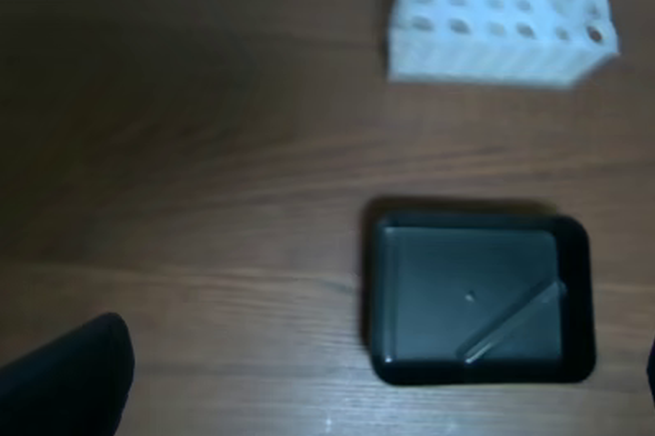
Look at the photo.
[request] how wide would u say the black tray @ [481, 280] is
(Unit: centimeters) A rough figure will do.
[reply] 19 cm
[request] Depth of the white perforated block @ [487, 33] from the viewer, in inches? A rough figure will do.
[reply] 17 in
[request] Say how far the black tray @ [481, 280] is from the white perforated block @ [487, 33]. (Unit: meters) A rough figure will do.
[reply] 0.21 m
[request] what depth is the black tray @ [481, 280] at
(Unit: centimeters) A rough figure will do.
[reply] 47 cm
